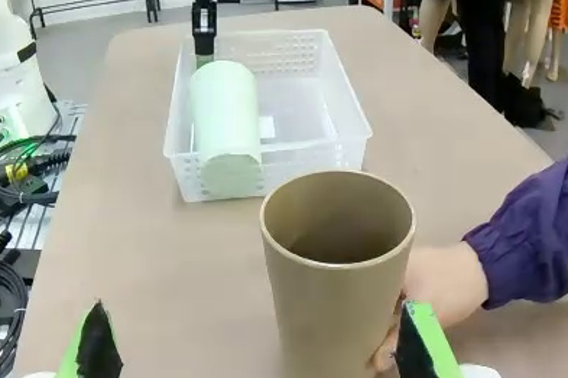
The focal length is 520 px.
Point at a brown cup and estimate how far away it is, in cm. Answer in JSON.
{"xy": [337, 270], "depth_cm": 25.0}
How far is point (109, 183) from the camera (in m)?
0.61
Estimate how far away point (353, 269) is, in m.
0.25
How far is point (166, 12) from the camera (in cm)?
410.8
